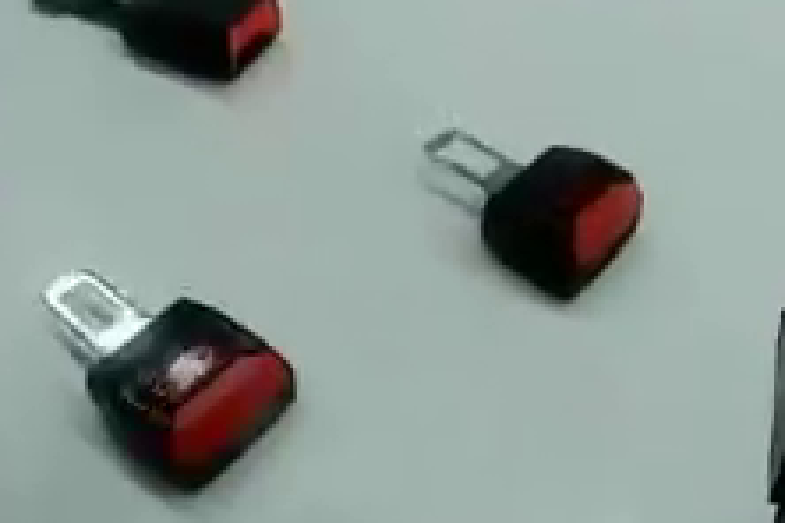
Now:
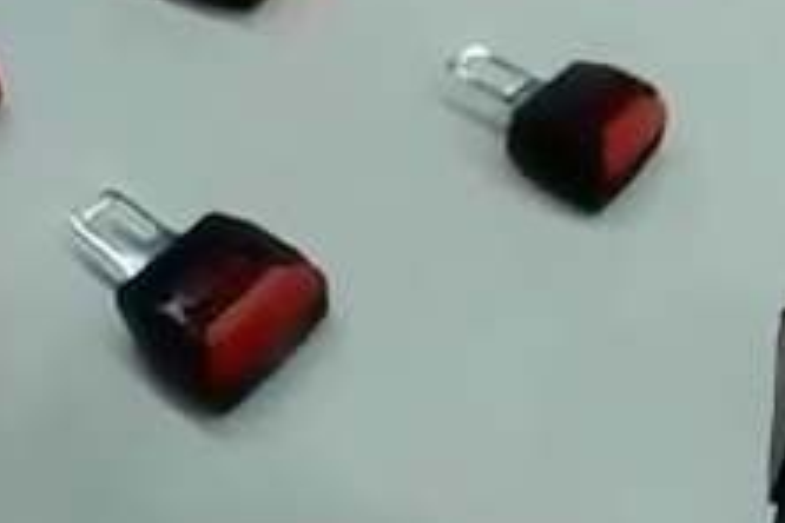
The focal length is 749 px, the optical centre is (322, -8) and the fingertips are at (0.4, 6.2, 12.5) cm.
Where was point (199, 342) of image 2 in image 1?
[168, 426]
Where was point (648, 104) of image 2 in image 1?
[624, 191]
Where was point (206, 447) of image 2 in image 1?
out of view
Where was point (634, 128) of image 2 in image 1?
[608, 218]
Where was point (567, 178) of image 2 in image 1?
[540, 265]
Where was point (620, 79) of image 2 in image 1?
[597, 165]
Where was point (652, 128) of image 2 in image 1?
[627, 217]
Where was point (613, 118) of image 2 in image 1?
[587, 207]
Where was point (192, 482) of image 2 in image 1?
out of view
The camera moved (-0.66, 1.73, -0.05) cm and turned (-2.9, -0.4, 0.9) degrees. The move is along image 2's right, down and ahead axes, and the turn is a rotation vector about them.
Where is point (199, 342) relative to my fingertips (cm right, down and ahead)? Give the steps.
Match in image 1: (168, 426)
Lens distortion: too large to triangulate
Depth by eye: about 18.4 cm
Right of the camera: about -3.3 cm
Down from the camera: about 9.5 cm
Offset = (right, down, depth) - fingertips = (-3.3, 9.5, 18.4) - (0.4, 6.2, 12.5) = (-3.7, 3.3, 5.9) cm
Would the fingertips close on that exact spot? no
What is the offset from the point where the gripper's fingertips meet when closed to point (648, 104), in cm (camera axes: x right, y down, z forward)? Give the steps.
Match in image 1: (624, 191)
Lens distortion: too large to triangulate
Depth by eye: about 25.7 cm
Right of the camera: about 12.1 cm
Down from the camera: about 4.2 cm
Offset = (right, down, depth) - fingertips = (12.1, 4.2, 25.7) - (0.4, 6.2, 12.5) = (11.7, -2.0, 13.2) cm
Would the fingertips close on that exact spot? no
